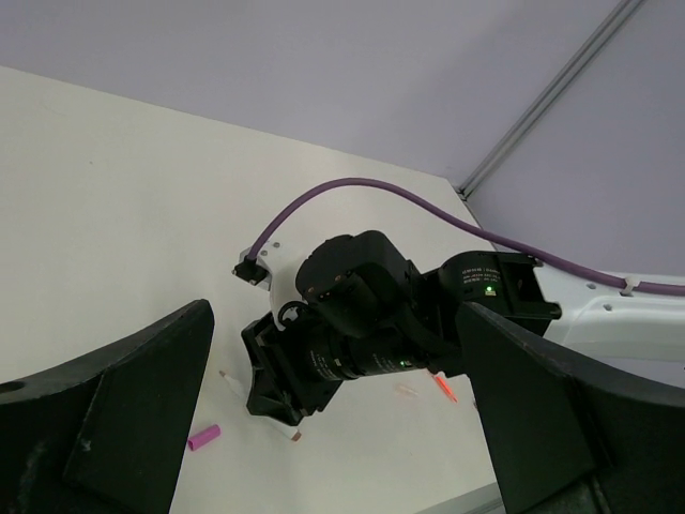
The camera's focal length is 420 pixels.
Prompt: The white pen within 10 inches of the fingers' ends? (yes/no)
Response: no

